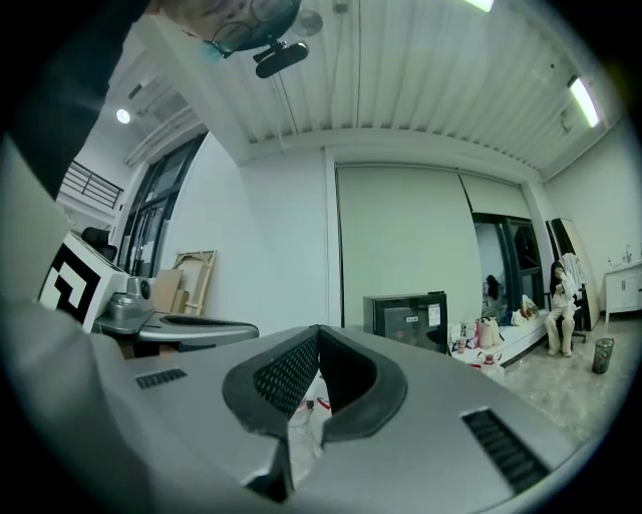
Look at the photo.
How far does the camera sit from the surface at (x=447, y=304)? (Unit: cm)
approx. 131 centimeters
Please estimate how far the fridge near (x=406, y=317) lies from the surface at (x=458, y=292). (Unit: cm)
approx. 128 centimeters
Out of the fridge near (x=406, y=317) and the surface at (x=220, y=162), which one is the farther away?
the surface at (x=220, y=162)
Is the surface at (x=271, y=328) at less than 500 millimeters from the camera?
no
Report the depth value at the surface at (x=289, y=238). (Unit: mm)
approx. 1462 millimeters
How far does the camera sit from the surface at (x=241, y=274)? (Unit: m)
approx. 1.42 meters
